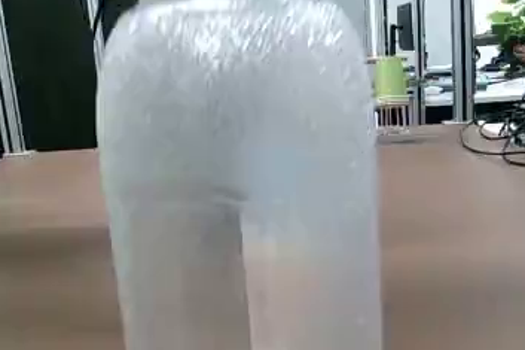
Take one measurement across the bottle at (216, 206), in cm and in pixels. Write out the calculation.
Real span ≈ 8.5 cm
Edge pixels: (107, 211), (378, 200)
Span in pixels = √((378 - 107)² + (211 - 200)²) = 271 px
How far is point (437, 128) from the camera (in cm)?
136.9
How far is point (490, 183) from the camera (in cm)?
84.6
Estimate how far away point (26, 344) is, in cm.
45.4
